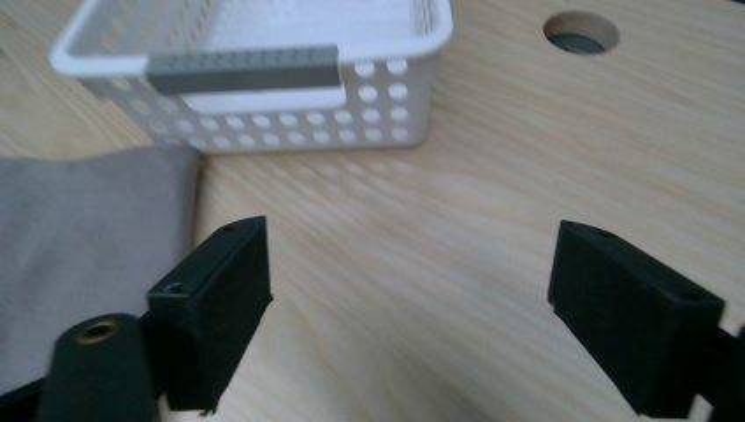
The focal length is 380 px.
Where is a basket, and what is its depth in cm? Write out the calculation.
Position in the image: (264, 71)
Edges: (72, 76), (434, 76)
Apparent span = 434 - 72 = 362 px
Real span ≈ 15.3 cm
Distance = focal length · real span / apparent span = 380 · 15.3 / 362 = 16.1 cm
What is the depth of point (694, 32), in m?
0.251
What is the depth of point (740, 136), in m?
0.207
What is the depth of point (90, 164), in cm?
20.7
